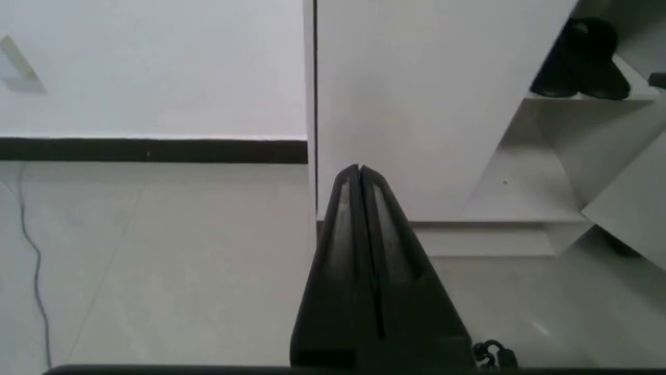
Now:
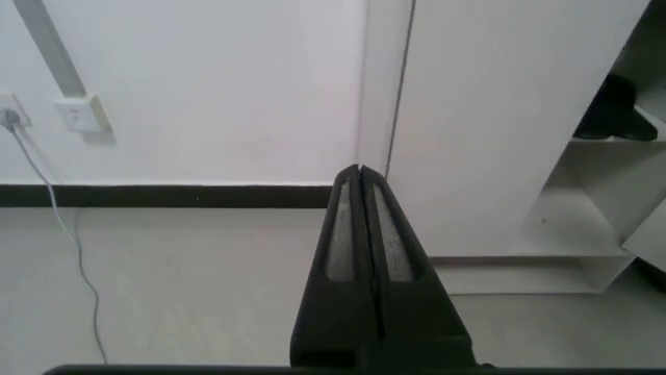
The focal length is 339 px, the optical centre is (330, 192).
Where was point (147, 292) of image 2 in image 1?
[91, 250]
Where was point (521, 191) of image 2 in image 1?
[469, 154]
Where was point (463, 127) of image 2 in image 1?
[395, 82]
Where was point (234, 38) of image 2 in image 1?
out of view
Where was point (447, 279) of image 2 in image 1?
hidden
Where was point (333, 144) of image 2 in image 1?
[284, 95]
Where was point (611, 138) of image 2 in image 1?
[578, 95]
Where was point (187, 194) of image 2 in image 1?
[134, 148]
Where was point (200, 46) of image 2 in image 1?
out of view
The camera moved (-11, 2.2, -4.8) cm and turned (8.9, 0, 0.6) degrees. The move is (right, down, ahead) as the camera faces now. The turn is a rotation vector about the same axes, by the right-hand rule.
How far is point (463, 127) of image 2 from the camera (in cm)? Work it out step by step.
In image 1: (395, 82)
Lens distortion: small
Corrected for the turn = (395, 82) rotated by (-8.9, 0, -0.6) degrees = (392, 137)
Disparity in x = 392 - 463 = -71 px
Pixels from centre = 392 - 330 = 62 px
Depth = (focal length × move right - pixels from centre × move ahead) / disparity = (339 × (-11) - 62 × (-4.8)) / (-71) = (-3729 - (-297.6)) / (-71) = -3431.4 / (-71) = 48.3 cm
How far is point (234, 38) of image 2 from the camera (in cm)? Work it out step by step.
In image 1: out of view, so can't triangulate
Depth by eye ≈ 66.0 cm
